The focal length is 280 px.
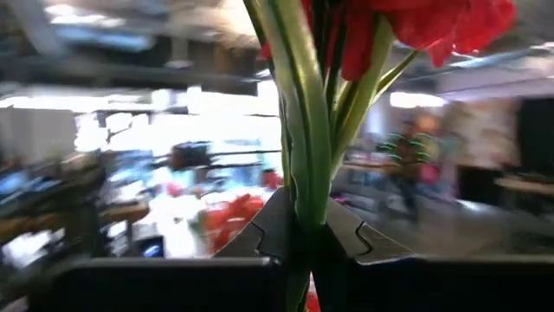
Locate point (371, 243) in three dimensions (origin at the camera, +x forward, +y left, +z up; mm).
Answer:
(64, -22, -21)

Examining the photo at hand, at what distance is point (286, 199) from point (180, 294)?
57 mm

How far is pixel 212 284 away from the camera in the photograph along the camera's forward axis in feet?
0.113

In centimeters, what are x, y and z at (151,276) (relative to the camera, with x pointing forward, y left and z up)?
(3.4, 1.5, -1.5)

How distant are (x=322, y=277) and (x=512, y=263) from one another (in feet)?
0.164

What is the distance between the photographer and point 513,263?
0.035 m

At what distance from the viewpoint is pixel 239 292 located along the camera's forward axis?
0.114ft

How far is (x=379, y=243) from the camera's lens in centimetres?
6.4

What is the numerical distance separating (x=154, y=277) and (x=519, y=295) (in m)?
0.046

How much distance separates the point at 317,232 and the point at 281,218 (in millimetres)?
11

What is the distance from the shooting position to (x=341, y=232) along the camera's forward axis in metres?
0.069

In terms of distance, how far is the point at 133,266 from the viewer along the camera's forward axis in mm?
34

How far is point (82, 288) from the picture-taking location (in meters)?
0.034

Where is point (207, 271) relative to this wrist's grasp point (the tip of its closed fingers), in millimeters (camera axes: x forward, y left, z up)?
(-75, 19, 4)

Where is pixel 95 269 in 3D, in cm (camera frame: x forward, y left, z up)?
(3.4, 2.2, -1.4)

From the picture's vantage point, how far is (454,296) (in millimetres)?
35

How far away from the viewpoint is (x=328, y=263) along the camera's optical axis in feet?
0.234
